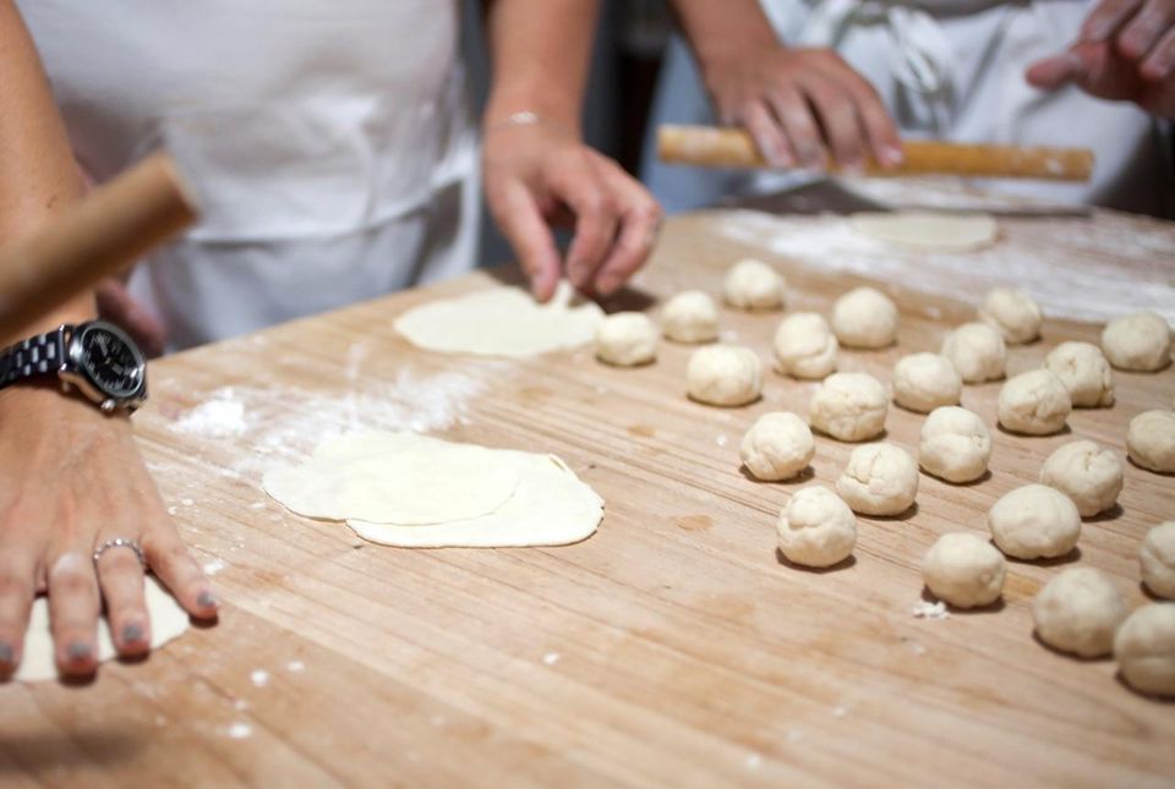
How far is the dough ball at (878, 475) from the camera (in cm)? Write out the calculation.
Edges: (837, 479), (919, 479)
True size ~ 3.4 cm
Size in the image = 919 - 837 = 82 px
Focal length ~ 1740 px
Distance from the camera = focal length * true size / size in the image = 1740 * 3.4 / 82 = 72.1 cm
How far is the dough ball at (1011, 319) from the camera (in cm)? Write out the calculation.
Edges: (979, 316), (1043, 316)
True size ~ 3.3 cm
Size in the image = 1043 - 979 = 64 px
Distance from the camera = focal length * true size / size in the image = 1740 * 3.3 / 64 = 89.7 cm
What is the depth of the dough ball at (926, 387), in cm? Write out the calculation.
Edges: (891, 383), (962, 383)
True size ~ 3.3 cm
Size in the image = 962 - 891 = 71 px
Distance from the camera = focal length * true size / size in the image = 1740 * 3.3 / 71 = 80.9 cm
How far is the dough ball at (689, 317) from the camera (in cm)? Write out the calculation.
Edges: (658, 316), (719, 316)
True size ~ 3.2 cm
Size in the image = 719 - 658 = 61 px
Distance from the camera = focal length * true size / size in the image = 1740 * 3.2 / 61 = 91.3 cm
